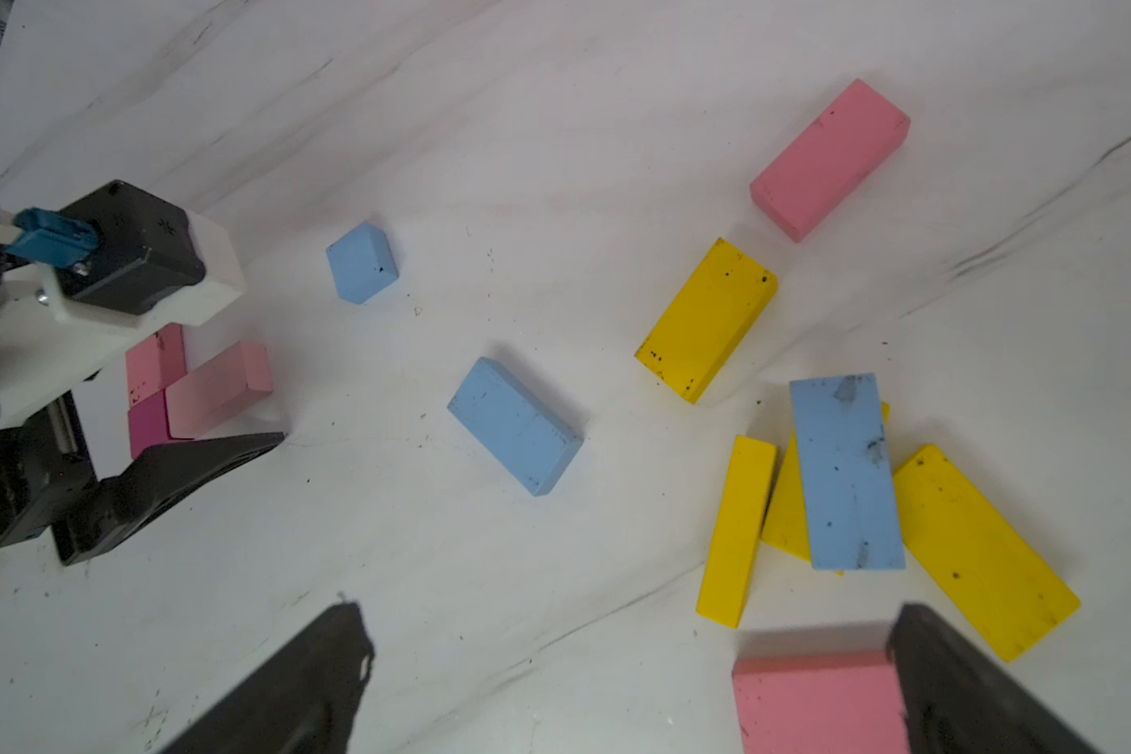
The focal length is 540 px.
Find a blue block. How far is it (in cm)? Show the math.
Location: (837, 408)
Edges: (803, 480), (890, 469)
Span in the image = √((890 - 803)² + (480 - 469)²) = 88 px
Real span ≈ 2.8 cm
Depth = focal length × real span / span in the image = 540 × 2.8 / 88 = 17.2 cm
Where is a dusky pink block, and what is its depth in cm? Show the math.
Location: (853, 136)
Edges: (804, 131), (857, 185)
Span in the image = √((857 - 804)² + (185 - 131)²) = 76 px
Real span ≈ 3.1 cm
Depth = focal length × real span / span in the image = 540 × 3.1 / 76 = 22.0 cm
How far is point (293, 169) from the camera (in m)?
0.34
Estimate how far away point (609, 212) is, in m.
0.27
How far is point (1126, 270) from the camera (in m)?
0.20
